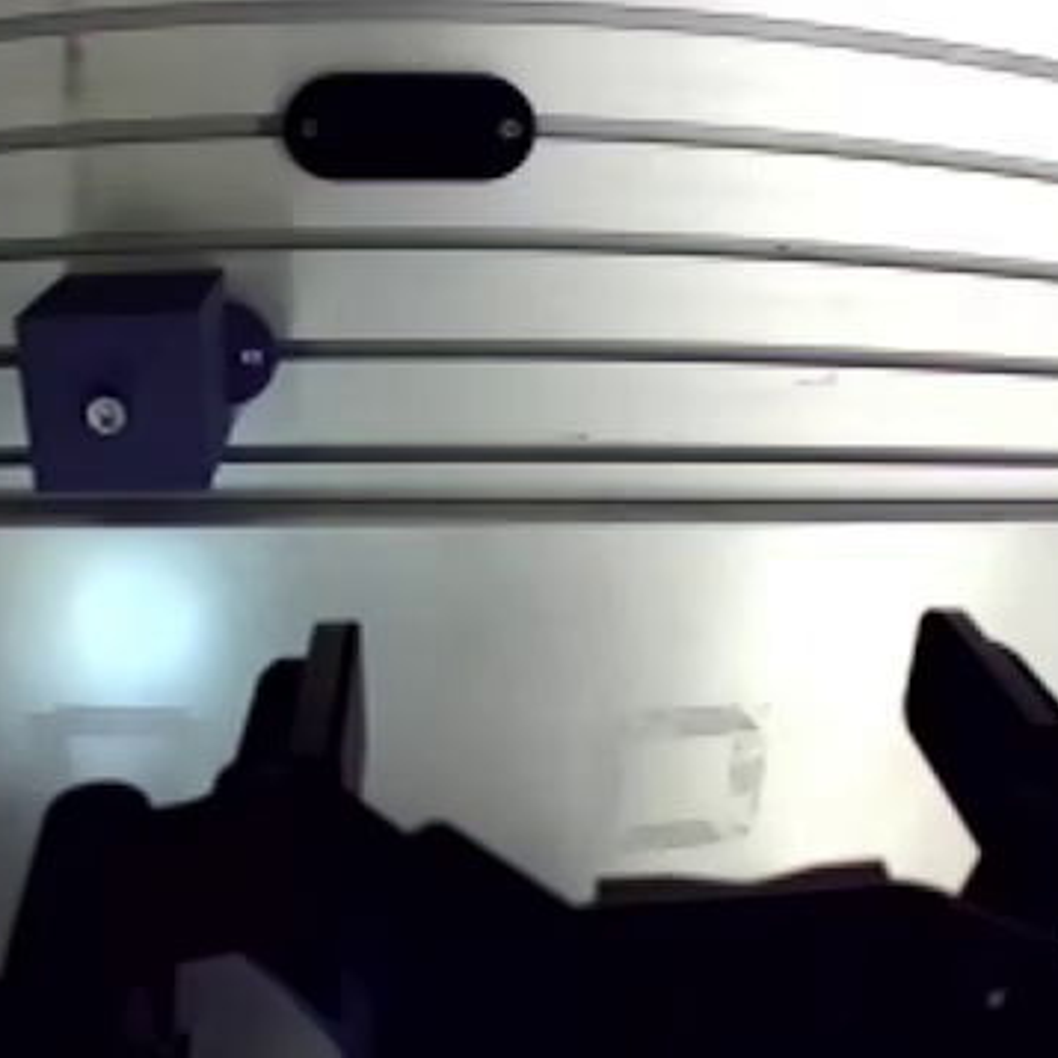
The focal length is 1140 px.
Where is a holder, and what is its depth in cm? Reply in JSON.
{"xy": [410, 125], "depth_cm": 45.2}
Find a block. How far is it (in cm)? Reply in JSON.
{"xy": [122, 383], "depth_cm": 43.2}
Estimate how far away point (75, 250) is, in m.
0.482
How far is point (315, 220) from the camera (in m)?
0.477
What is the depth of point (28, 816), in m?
0.597
